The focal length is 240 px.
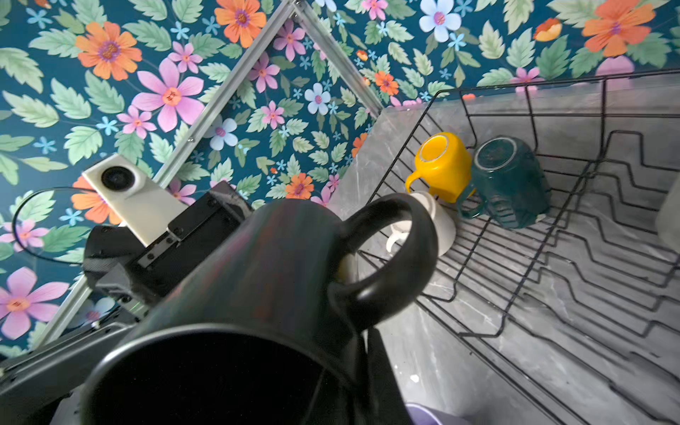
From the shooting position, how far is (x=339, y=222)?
0.374 ft

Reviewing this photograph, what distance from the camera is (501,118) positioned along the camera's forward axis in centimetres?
48.2

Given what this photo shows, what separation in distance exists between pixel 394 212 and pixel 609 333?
332 mm

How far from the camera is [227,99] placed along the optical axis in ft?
1.958

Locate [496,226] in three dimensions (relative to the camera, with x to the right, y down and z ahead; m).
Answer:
(0.227, 0.033, 0.386)

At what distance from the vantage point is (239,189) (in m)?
0.693

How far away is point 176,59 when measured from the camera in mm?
555

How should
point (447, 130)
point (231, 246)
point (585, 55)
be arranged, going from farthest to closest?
point (447, 130) → point (585, 55) → point (231, 246)

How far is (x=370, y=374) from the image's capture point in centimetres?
6.8

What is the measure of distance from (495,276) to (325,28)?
72.8 cm

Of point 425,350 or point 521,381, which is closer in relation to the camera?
point 521,381

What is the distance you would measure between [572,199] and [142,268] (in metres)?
0.526

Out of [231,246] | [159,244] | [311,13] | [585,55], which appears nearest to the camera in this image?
[231,246]

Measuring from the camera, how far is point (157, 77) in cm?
54.4

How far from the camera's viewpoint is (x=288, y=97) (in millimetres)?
714

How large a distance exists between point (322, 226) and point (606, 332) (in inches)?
13.77

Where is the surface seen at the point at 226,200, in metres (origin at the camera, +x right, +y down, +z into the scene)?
(-0.136, -0.005, 0.250)

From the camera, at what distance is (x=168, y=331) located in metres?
0.057

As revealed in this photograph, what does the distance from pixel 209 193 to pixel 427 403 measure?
1.275ft

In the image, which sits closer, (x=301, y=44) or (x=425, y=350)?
(x=425, y=350)

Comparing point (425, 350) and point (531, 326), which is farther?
point (425, 350)

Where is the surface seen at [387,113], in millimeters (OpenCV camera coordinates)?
(104, -280, 780)

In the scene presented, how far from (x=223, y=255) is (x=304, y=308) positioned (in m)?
0.035
